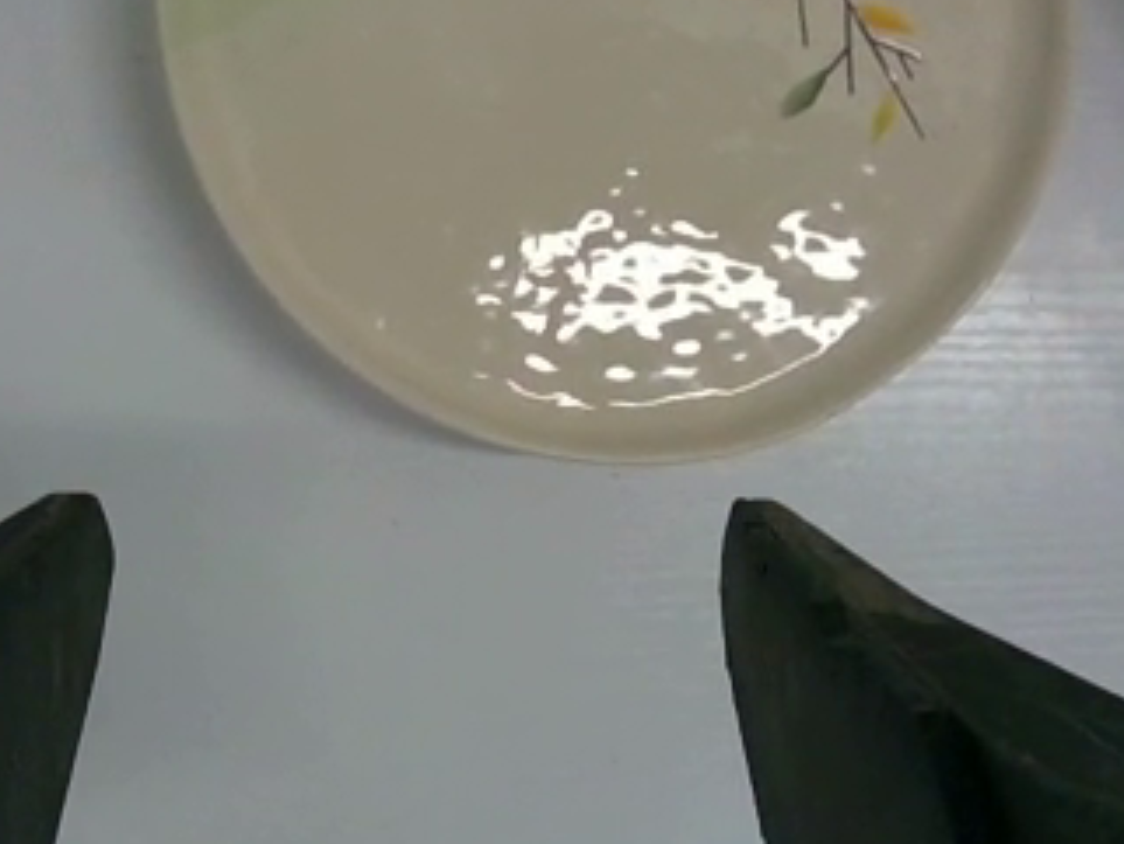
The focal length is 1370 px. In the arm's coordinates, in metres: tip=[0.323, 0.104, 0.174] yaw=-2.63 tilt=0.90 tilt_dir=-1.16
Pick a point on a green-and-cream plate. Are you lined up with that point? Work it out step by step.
Green-and-cream plate: at (565, 78)
Going straight down, the gripper lands at: (352, 456)
Offset right in the image ≈ 0.047 m
Offset up in the image ≈ 0.085 m
Image right, in the arm's axes = (cos(yaw), sin(yaw)) = (cos(-2.63), sin(-2.63)) = (-0.872, -0.490)
Image up, in the arm's axes = (-sin(yaw), cos(yaw)) = (0.490, -0.872)
Move = offset right · image right + offset up · image up = 0.047 · (-0.872, -0.490) + 0.085 · (0.490, -0.872) = (0.001, -0.097) m
Goal = tip + move = (0.323, 0.104) + (0.001, -0.097) = (0.324, 0.007) m
Length of the move = √(0.001² + (-0.097)²) = 0.097 m
Lined up (within 0.02 m)? 0.097 ≥ 0.02, so no
